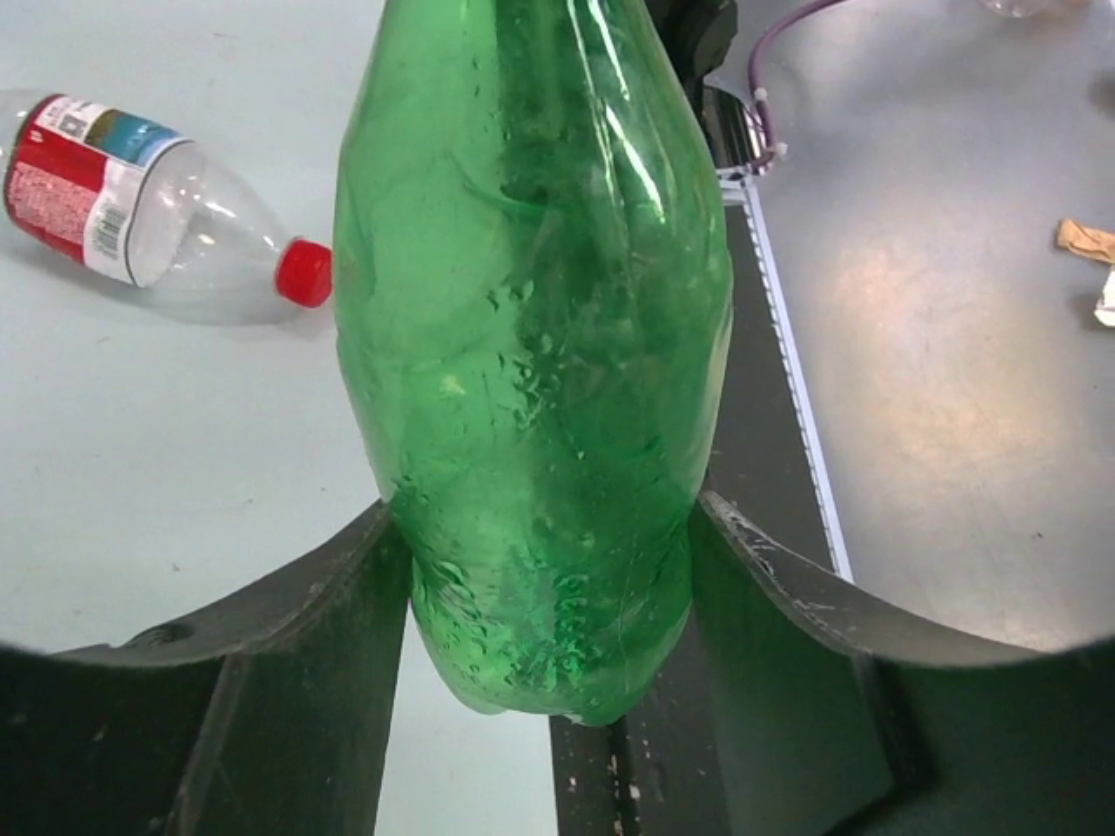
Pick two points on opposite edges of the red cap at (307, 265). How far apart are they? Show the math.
Real span ~ 3.1 cm
Edges: (296, 301), (315, 244)
Span in pixels = sqrt((315 - 296)**2 + (301 - 244)**2) = 60 px
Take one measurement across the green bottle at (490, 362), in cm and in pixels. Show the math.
Real span ~ 5.6 cm
Edges: (342, 362), (723, 362)
Span in pixels = 723 - 342 = 381 px
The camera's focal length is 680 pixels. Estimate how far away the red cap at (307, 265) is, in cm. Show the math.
Depth = focal length * real span / span in pixels = 680 * 3.1 / 60 = 35.1 cm
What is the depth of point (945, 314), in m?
0.421
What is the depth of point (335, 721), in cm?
9.2
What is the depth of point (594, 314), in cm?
8.5
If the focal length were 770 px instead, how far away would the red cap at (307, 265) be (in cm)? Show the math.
Depth = focal length * real span / span in pixels = 770 * 3.1 / 60 = 39.8 cm
